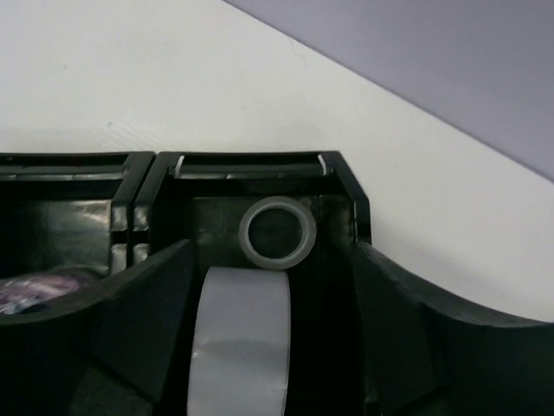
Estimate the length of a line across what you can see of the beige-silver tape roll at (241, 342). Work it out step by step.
Physical span ≈ 4.4 cm
Edge pixels: (193, 340), (289, 347)
Span in the image = √((289 − 193)² + (347 − 340)²) = 96 px
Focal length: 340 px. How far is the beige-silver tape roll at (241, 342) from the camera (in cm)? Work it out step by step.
Distance from the camera = focal length × physical span ÷ span in the image = 340 × 4.4 ÷ 96 = 15.6 cm
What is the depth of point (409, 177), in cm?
26.4
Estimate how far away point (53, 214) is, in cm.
22.9
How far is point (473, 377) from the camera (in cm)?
5.7
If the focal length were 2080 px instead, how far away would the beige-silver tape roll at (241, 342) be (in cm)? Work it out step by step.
Distance from the camera = focal length × physical span ÷ span in the image = 2080 × 4.4 ÷ 96 = 95.3 cm
